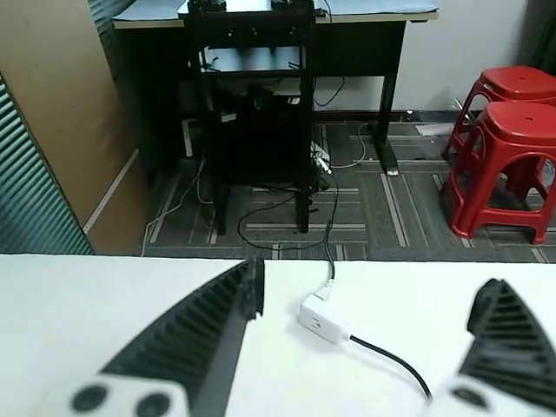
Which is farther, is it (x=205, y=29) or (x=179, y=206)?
(x=179, y=206)

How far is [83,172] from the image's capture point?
1205mm

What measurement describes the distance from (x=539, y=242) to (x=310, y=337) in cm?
131.4

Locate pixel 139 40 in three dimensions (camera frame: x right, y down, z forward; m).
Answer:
(-0.577, -0.662, 1.546)

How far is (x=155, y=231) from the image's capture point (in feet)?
4.997

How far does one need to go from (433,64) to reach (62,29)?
1.606 m

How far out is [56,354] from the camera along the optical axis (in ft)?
1.302

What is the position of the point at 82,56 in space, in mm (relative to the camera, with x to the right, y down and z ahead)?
(-611, -455, 1175)

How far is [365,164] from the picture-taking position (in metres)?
1.782

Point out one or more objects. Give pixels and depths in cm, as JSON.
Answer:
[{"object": "small white socket", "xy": [319, 321], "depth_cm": 38.3}]

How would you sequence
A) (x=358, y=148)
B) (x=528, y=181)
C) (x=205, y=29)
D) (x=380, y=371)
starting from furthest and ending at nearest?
(x=358, y=148), (x=528, y=181), (x=205, y=29), (x=380, y=371)

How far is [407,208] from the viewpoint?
5.068 feet

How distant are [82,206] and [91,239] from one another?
0.372ft

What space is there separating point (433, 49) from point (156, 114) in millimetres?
1338

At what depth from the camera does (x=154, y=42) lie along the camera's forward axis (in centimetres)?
158.1

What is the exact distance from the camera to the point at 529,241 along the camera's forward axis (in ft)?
4.592

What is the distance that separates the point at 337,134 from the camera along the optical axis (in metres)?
1.977

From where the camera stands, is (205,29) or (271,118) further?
(271,118)
